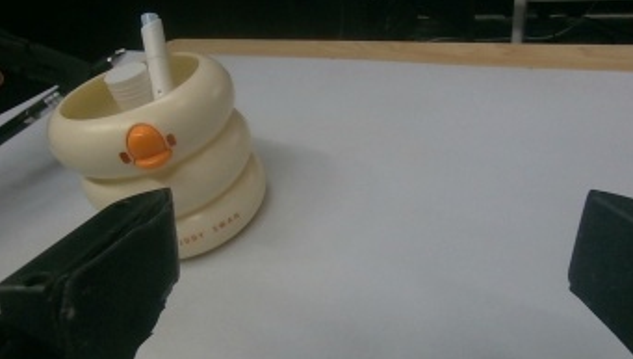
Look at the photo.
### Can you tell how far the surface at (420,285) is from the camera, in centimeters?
20 cm.

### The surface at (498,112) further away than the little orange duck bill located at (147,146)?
Yes.

